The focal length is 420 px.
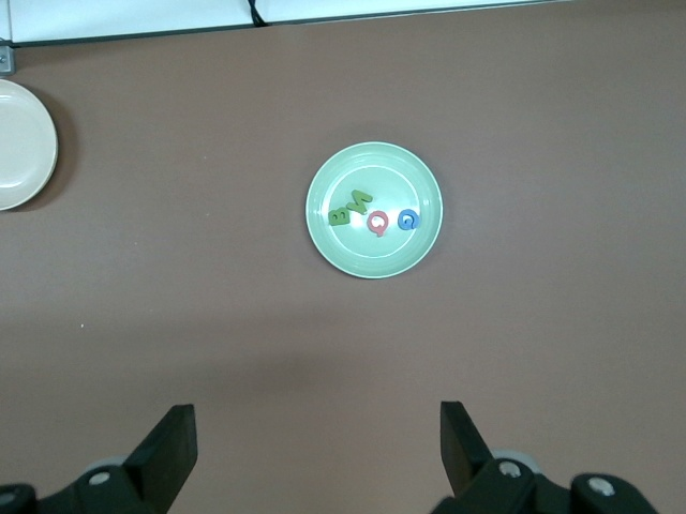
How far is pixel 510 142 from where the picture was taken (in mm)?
617

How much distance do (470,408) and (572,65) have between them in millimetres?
535

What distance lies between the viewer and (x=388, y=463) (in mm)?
626

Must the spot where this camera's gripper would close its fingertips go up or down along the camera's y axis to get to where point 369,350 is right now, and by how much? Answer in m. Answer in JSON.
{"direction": "down", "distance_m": 0.079}

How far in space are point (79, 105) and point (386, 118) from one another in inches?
18.69

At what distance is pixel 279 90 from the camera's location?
0.628 meters

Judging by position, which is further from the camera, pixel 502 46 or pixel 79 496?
pixel 502 46

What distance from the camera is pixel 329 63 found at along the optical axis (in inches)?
24.60

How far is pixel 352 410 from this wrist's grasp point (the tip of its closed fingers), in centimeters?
49.4

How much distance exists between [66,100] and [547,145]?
29.05 inches

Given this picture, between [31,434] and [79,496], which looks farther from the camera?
[31,434]

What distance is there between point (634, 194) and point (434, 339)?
0.367m

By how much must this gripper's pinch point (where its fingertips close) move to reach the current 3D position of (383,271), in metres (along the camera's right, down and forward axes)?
(0.065, -0.041, 0.442)

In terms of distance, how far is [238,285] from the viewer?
0.632 metres

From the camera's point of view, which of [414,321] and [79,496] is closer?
[79,496]

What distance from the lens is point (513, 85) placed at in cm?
61.6

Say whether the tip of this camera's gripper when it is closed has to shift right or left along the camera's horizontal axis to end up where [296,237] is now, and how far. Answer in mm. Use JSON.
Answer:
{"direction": "left", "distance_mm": 64}

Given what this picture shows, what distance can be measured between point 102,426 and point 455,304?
22.70 inches

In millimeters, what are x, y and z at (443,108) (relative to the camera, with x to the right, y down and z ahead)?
(146, -225, 620)

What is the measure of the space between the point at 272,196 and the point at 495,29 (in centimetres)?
41.8

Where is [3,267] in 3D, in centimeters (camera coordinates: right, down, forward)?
(-53.6, 1.3, 64.4)

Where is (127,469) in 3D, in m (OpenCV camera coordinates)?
(-0.059, 0.057, 0.111)

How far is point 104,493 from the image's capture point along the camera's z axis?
9.7 cm

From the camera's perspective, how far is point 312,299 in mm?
628

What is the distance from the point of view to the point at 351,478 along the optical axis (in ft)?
2.059
